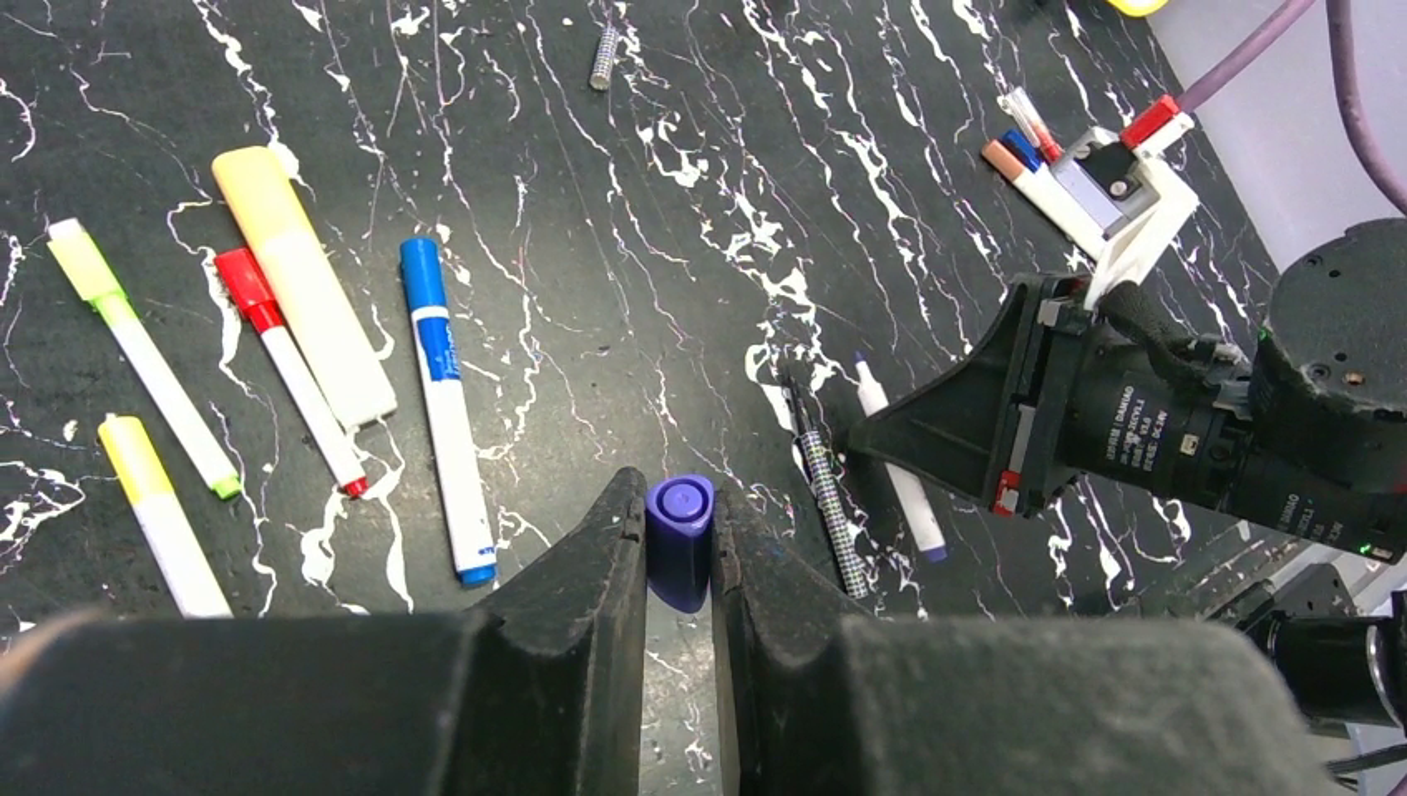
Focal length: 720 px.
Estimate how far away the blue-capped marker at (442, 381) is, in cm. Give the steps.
Actual size ≈ 14.3 cm
Edge pixels: (416, 238), (479, 582)
Size in the image = sqrt((479 - 416)^2 + (582 - 238)^2) = 350 px
Distance from the camera = focal length * actual size / size in the image = 720 * 14.3 / 350 = 29.4 cm
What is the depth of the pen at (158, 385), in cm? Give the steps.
Actual size ≈ 11.4 cm
Edge pixels: (57, 223), (229, 497)
Size in the image = sqrt((229 - 57)^2 + (497 - 223)^2) = 324 px
Distance from the camera = focal length * actual size / size in the image = 720 * 11.4 / 324 = 25.3 cm
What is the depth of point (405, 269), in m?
0.296
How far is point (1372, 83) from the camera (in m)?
0.554
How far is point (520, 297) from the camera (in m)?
0.326
